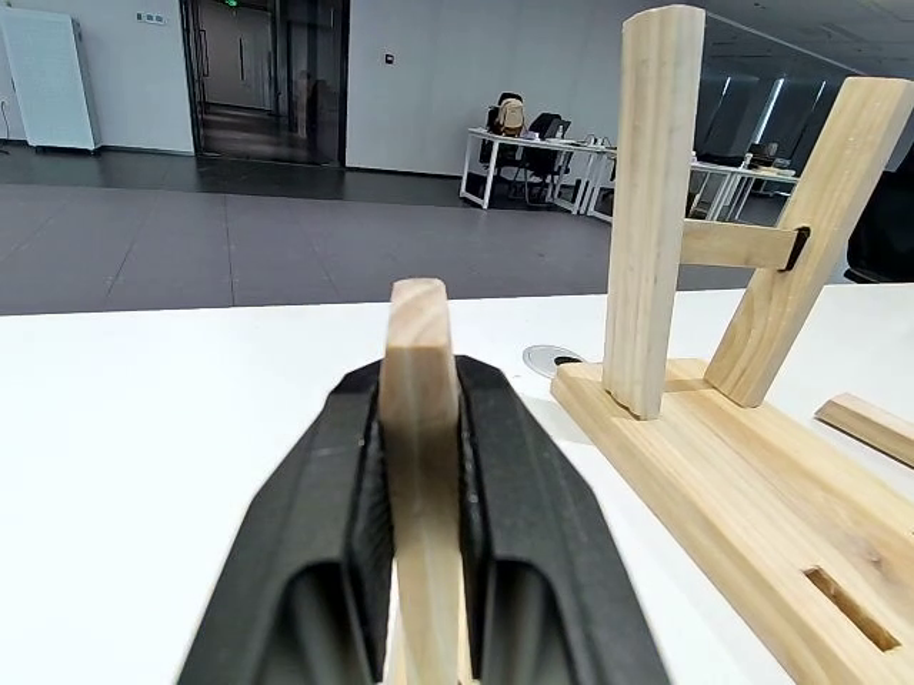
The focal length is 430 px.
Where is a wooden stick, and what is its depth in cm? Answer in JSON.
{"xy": [661, 39], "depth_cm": 20.1}
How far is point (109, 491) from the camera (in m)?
0.213
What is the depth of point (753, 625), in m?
0.192
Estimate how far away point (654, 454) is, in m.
0.257
